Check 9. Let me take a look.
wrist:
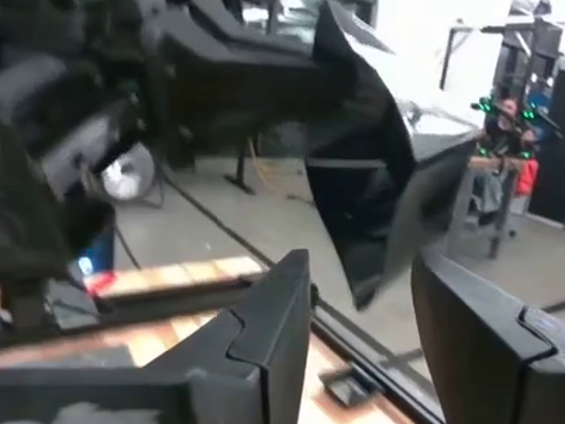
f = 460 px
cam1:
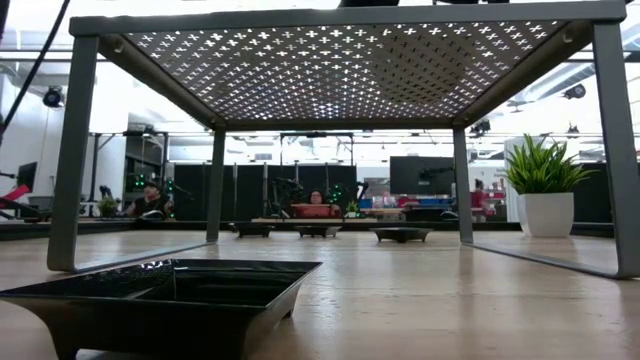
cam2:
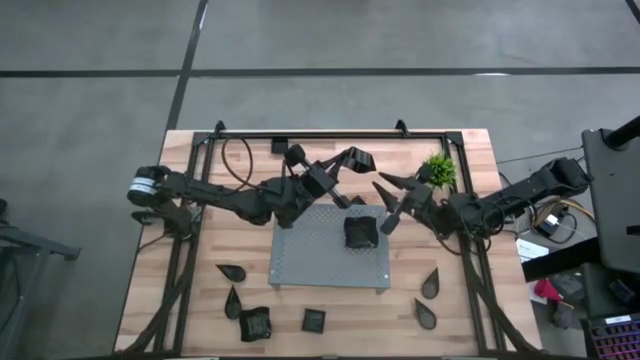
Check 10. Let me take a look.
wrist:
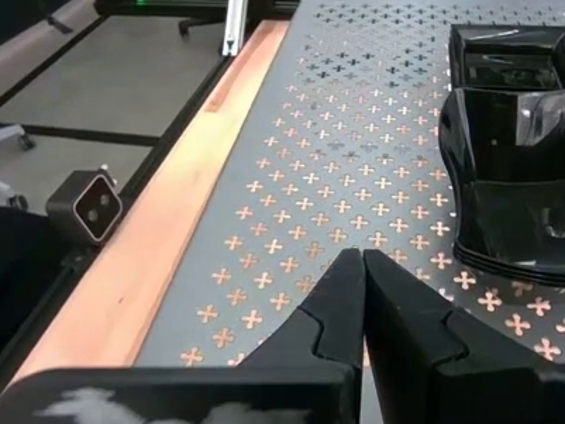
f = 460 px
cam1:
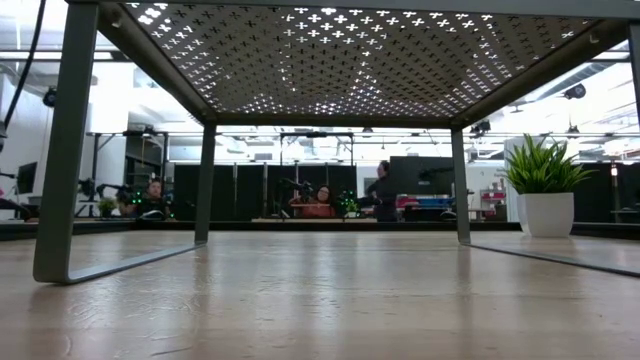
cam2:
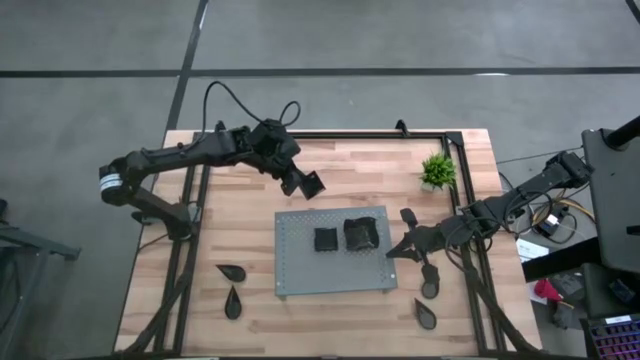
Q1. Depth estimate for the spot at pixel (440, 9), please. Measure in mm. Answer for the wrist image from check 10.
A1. 303mm.

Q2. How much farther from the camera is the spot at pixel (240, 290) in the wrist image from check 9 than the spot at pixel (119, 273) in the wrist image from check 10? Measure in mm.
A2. 418mm.

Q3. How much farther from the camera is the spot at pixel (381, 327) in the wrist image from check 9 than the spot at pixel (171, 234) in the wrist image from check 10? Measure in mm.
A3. 2082mm.

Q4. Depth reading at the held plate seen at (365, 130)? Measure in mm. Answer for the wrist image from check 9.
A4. 159mm.

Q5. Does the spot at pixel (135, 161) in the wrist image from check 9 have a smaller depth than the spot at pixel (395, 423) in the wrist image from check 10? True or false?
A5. False.

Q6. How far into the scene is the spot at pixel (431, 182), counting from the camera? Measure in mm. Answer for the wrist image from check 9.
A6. 129mm.

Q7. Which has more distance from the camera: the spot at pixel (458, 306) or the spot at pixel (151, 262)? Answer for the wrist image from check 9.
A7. The spot at pixel (151, 262).

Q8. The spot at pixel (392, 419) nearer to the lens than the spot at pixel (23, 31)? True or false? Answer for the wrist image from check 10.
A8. True.

